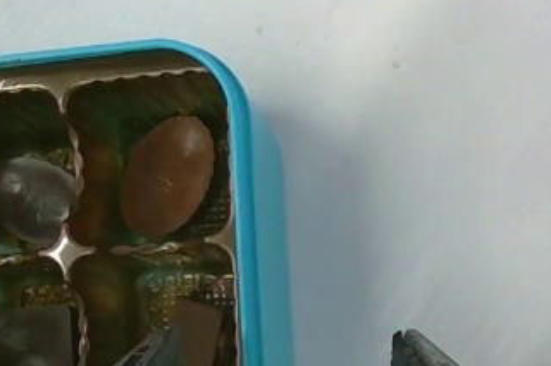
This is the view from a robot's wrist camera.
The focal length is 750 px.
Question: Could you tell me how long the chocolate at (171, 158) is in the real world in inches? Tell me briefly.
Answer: Looks like 1.4 inches.

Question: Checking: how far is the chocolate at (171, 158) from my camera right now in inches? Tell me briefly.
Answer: 8.0 inches from the camera.

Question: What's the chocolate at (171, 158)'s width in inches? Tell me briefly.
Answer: Around 1.0 inches, I'd say.

